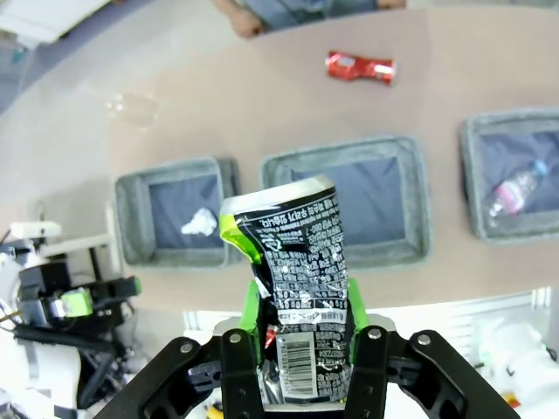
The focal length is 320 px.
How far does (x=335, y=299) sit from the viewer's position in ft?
0.383

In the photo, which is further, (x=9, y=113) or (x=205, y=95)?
(x=9, y=113)

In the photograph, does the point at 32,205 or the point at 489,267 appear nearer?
the point at 489,267

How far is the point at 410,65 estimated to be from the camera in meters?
0.537

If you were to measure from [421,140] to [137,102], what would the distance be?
62.6 cm

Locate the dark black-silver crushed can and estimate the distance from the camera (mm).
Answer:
(293, 253), 115 mm

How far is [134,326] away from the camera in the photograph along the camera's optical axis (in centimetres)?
200.9

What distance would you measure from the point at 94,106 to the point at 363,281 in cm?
216.9

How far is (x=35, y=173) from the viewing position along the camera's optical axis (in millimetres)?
2250

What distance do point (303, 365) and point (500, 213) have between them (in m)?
0.518

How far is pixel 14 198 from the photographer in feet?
7.950

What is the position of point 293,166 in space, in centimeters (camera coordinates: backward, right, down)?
(-61.9, 3.0, -9.9)

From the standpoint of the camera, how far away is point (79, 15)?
180.7 centimetres

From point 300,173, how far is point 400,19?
1.263ft

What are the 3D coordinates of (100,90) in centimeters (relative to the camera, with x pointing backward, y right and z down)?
(-189.6, -124.2, -89.0)

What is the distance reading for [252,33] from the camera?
678 millimetres

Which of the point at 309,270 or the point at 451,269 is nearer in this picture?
the point at 309,270

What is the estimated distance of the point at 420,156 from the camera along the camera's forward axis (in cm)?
48.5
